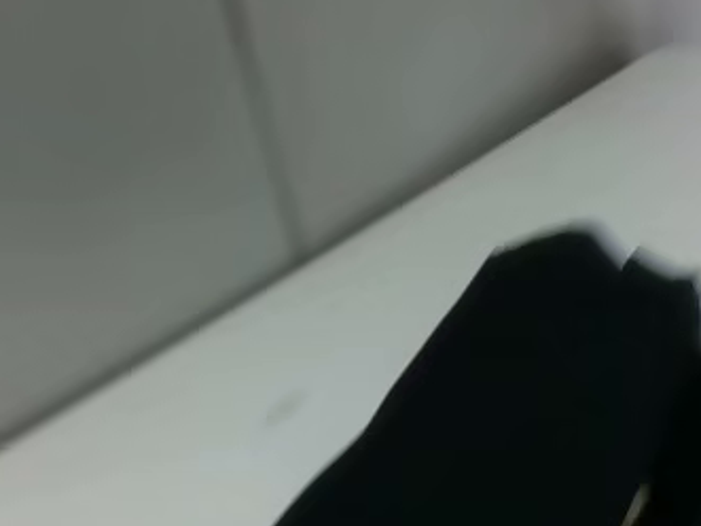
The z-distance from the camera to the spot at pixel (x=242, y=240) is 0.896 metres.
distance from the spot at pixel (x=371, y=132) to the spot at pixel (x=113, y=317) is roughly 0.239 metres
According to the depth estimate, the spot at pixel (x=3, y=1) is 0.710 metres from the camera.
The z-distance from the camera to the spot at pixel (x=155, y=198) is 0.833 metres.
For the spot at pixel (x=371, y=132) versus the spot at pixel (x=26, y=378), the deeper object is the spot at pixel (x=371, y=132).
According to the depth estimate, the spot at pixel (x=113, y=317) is 0.842 metres from the camera.
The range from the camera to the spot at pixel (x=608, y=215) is 0.893 metres.
